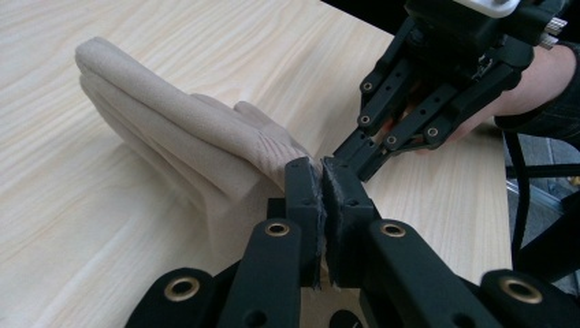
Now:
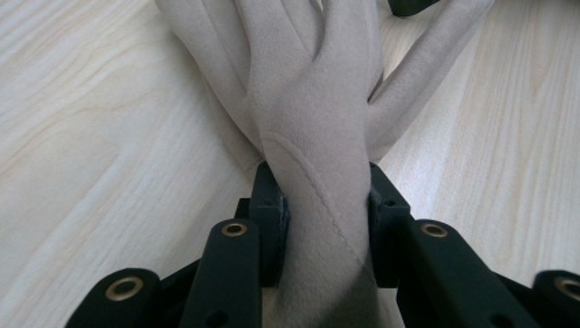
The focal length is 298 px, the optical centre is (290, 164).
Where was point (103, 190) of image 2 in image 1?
[116, 244]
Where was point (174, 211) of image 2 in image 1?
[167, 259]
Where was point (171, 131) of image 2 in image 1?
[169, 203]
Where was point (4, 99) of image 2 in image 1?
[54, 179]
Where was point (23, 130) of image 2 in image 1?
[64, 201]
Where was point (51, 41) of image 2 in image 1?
[90, 141]
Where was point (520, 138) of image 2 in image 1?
[421, 210]
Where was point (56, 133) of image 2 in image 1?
[87, 203]
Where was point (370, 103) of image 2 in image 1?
hidden
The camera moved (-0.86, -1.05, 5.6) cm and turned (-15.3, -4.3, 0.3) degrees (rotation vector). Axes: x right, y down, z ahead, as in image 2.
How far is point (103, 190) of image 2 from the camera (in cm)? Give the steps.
Match in image 1: (116, 244)
Lens distortion: small
Corrected for the turn = (116, 244) rotated by (15.3, 4.3, -0.3) degrees = (150, 162)
Disparity in x = 150 − 103 = 47 px
Pixels from centre = 150 − 290 = -140 px
Depth = (focal length × move right − pixels from centre × move ahead) ÷ disparity = (298 × (-0.86) − (-140) × 5.6) ÷ 47 = (-256.28 − (-784)) ÷ 47 = 527.72 ÷ 47 = 11.2 cm
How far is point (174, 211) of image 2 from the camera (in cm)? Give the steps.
Match in image 1: (167, 259)
Lens distortion: small
Corrected for the turn = (167, 259) rotated by (15.3, 4.3, -0.3) degrees = (198, 176)
Disparity in y = 176 − 211 = -35 px
Pixels from centre = 176 − 164 = 12 px
Depth = (focal length × move down − pixels from centre × move ahead) ÷ disparity = (298 × (-1.05) − 12 × 5.6) ÷ (-35) = (-312.9 − 67.2) ÷ (-35) = -380.1 ÷ (-35) = 10.9 cm
